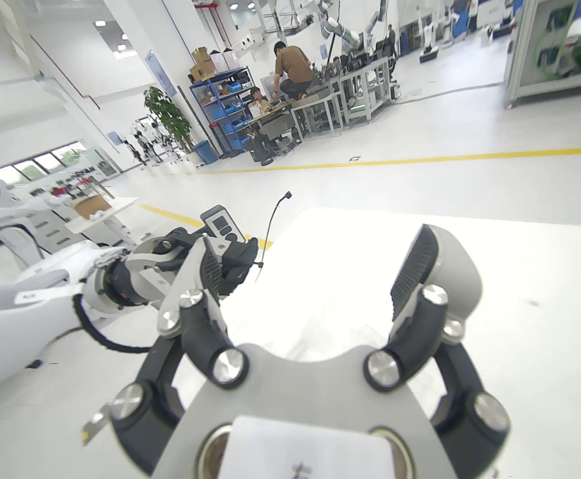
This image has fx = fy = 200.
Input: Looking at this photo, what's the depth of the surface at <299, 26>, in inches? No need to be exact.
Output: The surface at <299, 26> sits about 145 inches away.
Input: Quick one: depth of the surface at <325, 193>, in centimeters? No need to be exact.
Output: Roughly 217 centimeters from the viewpoint.
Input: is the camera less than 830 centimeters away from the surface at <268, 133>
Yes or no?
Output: Yes.
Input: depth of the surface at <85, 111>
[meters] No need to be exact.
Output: The surface at <85, 111> sits about 4.93 meters away.
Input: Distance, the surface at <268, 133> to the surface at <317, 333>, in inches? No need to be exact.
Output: Around 161 inches.
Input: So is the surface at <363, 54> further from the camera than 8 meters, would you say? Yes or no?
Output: No.
